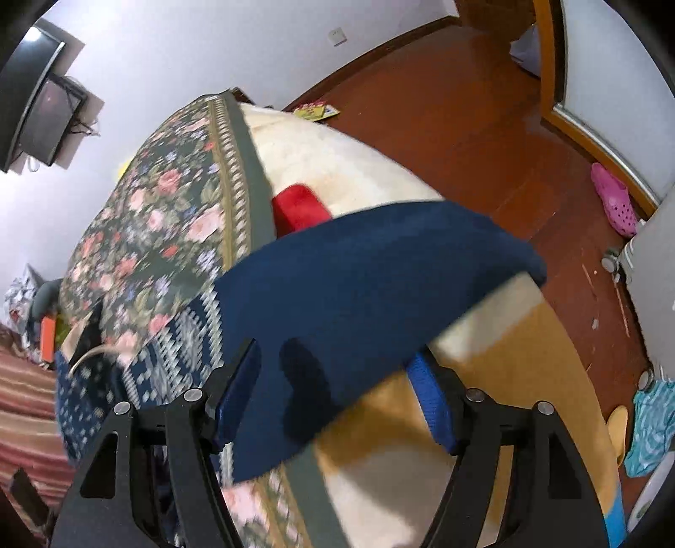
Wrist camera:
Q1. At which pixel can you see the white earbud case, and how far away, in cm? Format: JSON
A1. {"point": null, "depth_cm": null}

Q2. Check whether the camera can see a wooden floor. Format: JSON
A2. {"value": true}

